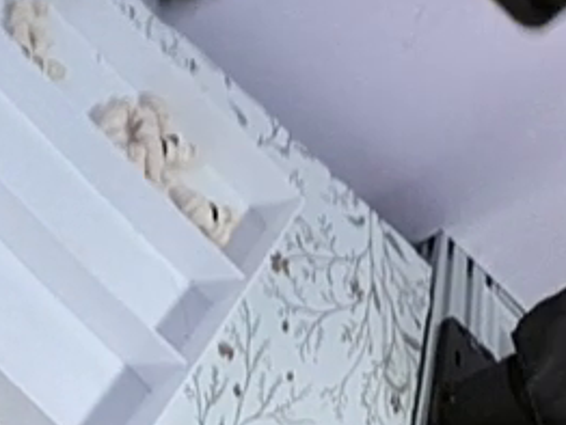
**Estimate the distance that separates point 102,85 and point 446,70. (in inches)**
11.8in

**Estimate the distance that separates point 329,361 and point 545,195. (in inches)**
12.0in

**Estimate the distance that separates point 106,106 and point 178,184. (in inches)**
2.7in

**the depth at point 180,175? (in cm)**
46.9cm

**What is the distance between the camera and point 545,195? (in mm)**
662mm

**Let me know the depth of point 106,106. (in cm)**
46.2cm

